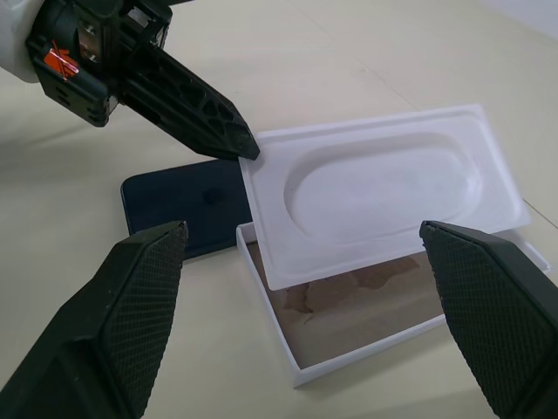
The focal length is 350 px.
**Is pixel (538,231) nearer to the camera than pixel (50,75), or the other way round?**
pixel (50,75)

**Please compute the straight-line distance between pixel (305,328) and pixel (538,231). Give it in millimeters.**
168

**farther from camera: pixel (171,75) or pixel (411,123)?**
pixel (411,123)

